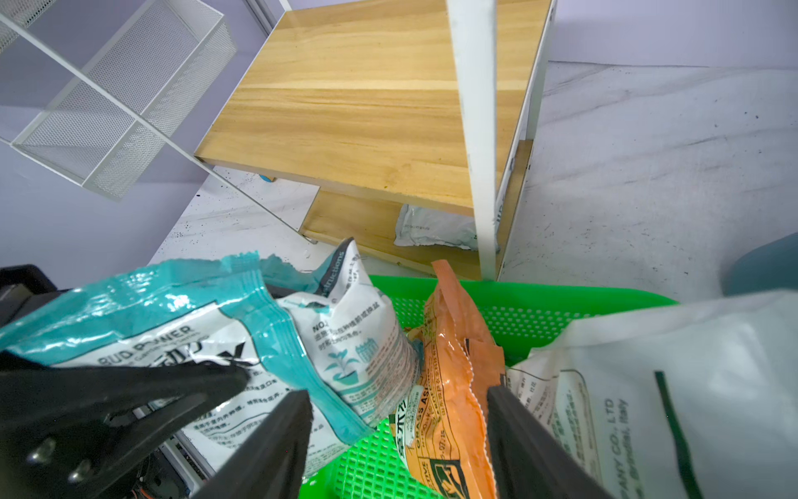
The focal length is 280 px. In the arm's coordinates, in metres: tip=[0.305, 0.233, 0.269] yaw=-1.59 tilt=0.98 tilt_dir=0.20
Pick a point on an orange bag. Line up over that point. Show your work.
Orange bag: pixel (453, 388)
Where the gripper would land: (442, 402)
Gap right in the picture: about 0.008 m
Gap up in the picture: about 0.008 m
Picture right, in the arm's axes = (cos(yaw), sin(yaw)) = (cos(-1.59), sin(-1.59)) = (-0.019, -1.000)
Picture up, in the arm's axes = (-sin(yaw), cos(yaw)) = (1.000, -0.019)
Move = gap right * picture right + gap up * picture up = 0.008 * (-0.019, -1.000) + 0.008 * (1.000, -0.019) = (0.008, -0.008) m
Goal = tip + move = (0.305, 0.233) + (0.008, -0.008) = (0.313, 0.225) m
Distance to move = sqrt(0.008^2 + (-0.008)^2) = 0.011 m
Lined up to begin with (within 0.02 m)? 0.011 < 0.02, so yes
